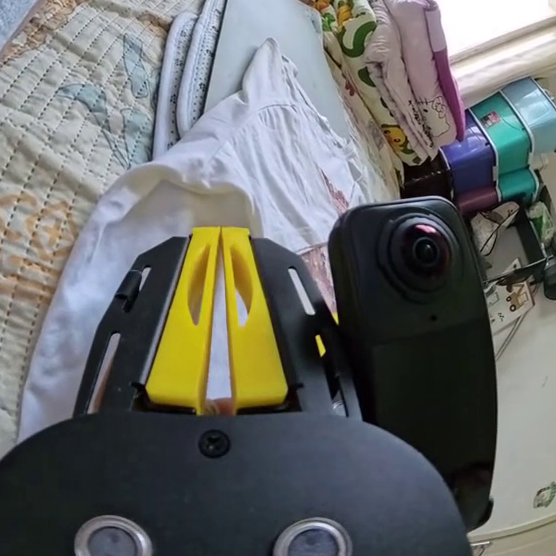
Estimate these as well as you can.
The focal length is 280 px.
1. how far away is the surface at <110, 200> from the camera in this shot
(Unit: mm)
approximately 128 mm
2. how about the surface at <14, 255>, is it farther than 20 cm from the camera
no
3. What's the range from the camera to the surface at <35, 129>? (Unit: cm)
approximately 9.9 cm
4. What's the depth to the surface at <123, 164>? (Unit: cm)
approximately 15.5 cm
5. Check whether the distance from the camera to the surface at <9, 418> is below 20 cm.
yes
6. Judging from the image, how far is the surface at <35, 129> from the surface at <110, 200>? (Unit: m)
approximately 0.063 m
